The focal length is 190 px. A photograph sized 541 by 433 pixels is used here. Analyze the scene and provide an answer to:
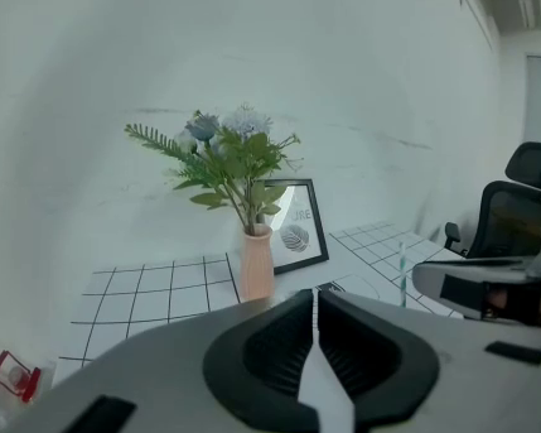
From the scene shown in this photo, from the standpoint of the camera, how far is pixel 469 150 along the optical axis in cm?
81.6

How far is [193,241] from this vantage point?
17.52 inches

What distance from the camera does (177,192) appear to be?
393 millimetres

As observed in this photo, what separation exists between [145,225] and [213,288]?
19.6 centimetres

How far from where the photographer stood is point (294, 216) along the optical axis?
44.5 centimetres

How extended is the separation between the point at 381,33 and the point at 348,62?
0.638 feet

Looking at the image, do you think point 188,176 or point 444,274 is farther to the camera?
point 188,176

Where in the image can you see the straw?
(402,273)

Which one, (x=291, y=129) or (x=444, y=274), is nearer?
(x=444, y=274)

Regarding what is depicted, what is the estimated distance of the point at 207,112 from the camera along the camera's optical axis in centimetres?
35.0

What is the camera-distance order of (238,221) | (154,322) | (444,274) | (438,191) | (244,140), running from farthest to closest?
(438,191) → (238,221) → (154,322) → (244,140) → (444,274)

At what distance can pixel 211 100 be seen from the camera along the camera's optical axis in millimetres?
343

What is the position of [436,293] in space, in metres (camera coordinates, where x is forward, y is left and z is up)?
(0.107, -0.123, -0.064)

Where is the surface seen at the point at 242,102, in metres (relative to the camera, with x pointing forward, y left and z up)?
(0.363, 0.066, 0.233)

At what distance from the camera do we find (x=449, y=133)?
65.4 cm

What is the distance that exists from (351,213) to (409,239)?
221 millimetres

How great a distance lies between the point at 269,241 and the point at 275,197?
0.074 meters

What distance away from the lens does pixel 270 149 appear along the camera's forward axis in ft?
0.977
